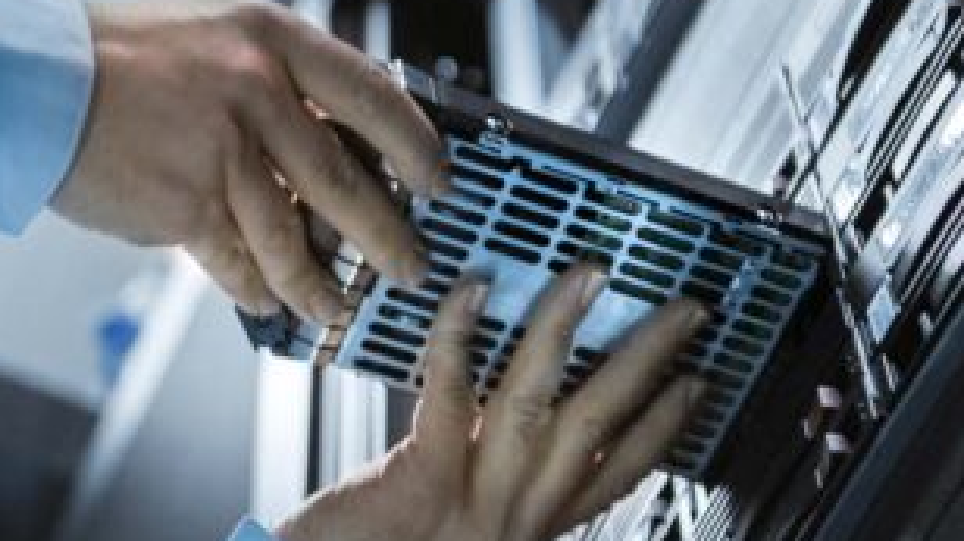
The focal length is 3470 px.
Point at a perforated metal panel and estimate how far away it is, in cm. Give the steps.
Pixel: (568, 223)
Opposite edges: (342, 261), (818, 286)
Size in pixels = sqrt((818 - 342)^2 + (286 - 261)^2) = 477 px
Real size ≈ 16.4 cm
Distance = focal length * real size / size in pixels = 3470 * 16.4 / 477 = 119.3 cm
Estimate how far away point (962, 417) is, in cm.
105.5
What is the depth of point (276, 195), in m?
1.175
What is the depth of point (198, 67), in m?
1.168
